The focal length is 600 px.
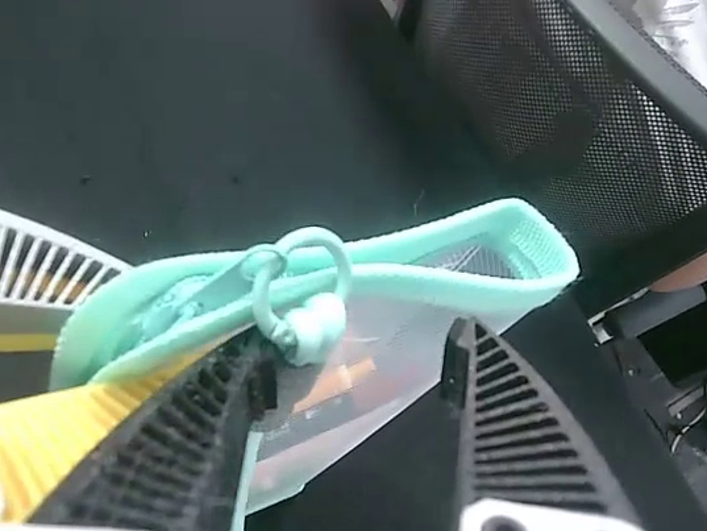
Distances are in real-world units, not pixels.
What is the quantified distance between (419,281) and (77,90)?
1.061 ft

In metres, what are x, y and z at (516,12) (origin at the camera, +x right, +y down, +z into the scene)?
(0.144, -0.224, 0.536)

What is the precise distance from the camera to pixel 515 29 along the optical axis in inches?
21.45

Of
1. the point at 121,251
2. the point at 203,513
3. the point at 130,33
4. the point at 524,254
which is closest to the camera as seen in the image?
the point at 203,513

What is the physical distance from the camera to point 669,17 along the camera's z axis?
0.468 m

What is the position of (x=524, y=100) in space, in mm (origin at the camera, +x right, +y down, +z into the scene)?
(158, -153, 562)

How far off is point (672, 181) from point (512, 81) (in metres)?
0.175

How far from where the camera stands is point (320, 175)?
442 mm

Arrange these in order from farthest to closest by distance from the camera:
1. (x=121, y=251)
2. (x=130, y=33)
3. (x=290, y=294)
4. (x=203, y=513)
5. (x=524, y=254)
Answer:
(x=130, y=33) → (x=121, y=251) → (x=524, y=254) → (x=290, y=294) → (x=203, y=513)

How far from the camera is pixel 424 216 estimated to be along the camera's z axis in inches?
18.41

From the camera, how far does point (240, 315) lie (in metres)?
0.127

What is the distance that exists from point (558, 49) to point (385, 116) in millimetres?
155

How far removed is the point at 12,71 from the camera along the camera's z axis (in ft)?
1.199

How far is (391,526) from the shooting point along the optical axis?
326 mm

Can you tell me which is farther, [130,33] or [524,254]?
[130,33]

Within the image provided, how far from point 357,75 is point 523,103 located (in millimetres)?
160

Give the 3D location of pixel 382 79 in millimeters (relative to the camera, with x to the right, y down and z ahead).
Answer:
(26, -167, 538)

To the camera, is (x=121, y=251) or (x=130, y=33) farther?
(x=130, y=33)

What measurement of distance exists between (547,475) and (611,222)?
0.479m

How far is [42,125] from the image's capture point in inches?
14.01

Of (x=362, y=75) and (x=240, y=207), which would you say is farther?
(x=362, y=75)

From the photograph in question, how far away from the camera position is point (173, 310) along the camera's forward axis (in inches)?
5.11

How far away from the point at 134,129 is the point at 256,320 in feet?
0.998
